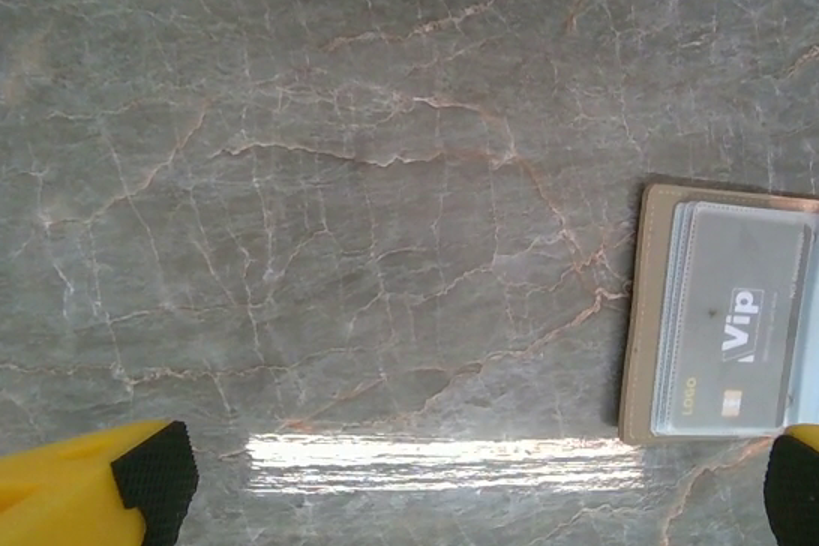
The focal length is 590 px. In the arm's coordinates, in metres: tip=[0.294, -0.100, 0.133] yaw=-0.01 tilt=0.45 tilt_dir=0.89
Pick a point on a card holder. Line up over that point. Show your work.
Card holder: pixel (711, 372)
Going straight down, the gripper lands at: (385, 295)
Gap right in the picture ≈ 0.128 m
Gap up in the picture ≈ -0.038 m
Picture right, in the arm's axes = (cos(yaw), sin(yaw)) = (cos(-0.01), sin(-0.01)) = (1.000, -0.010)
Picture up, in the arm's axes = (-sin(yaw), cos(yaw)) = (0.010, 1.000)
Move = gap right × picture right + gap up × picture up = 0.128 × (1.000, -0.010) + (-0.038) × (0.010, 1.000) = (0.128, -0.039) m
New position = tip + move = (0.294, -0.100) + (0.128, -0.039) = (0.422, -0.139) m
Length of the move = √(0.128² + (-0.039)²) = 0.134 m
Lined up before the move (within 0.02 m)? 0.134 ≥ 0.02, so no
